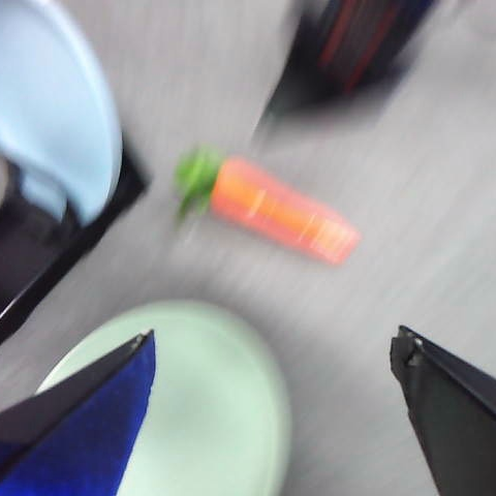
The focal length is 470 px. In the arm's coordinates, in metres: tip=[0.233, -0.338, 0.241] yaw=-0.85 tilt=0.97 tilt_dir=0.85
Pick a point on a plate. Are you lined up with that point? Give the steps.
Plate: at (196, 404)
Where the gripper would land if it went straight down: (341, 475)
Error right in the image ≈ -0.105 m
Error up in the image ≈ 0.051 m
Image right, in the arm's axes = (cos(yaw), sin(yaw)) = (cos(-0.85), sin(-0.85)) = (0.660, -0.751)
Image up, in the arm's axes = (-sin(yaw), cos(yaw)) = (0.751, 0.660)
Move = error right · image right + error up · image up = -0.105 · (0.660, -0.751) + 0.051 · (0.751, 0.660) = (-0.031, 0.113) m
Goal = tip + move = (0.233, -0.338) + (-0.031, 0.113) = (0.202, -0.225) m
Distance to move = √((-0.031)² + 0.113²) = 0.117 m
Lined up (within 0.02 m)? 0.117 ≥ 0.02, so no
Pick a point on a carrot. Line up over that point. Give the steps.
Carrot: at (278, 212)
Where the gripper would land if it went straight down: (341, 475)
Error right in the image ≈ -0.035 m
Error up in the image ≈ 0.207 m
Image right, in the arm's axes = (cos(yaw), sin(yaw)) = (cos(-0.85), sin(-0.85)) = (0.660, -0.751)
Image up, in the arm's axes = (-sin(yaw), cos(yaw)) = (0.751, 0.660)
Move = error right · image right + error up · image up = -0.035 · (0.660, -0.751) + 0.207 · (0.751, 0.660) = (0.132, 0.163) m
Goal = tip + move = (0.233, -0.338) + (0.132, 0.163) = (0.365, -0.175) m
Distance to move = √(0.132² + 0.163²) = 0.210 m
Already lined up (within 0.02 m)? 0.210 ≥ 0.02, so no
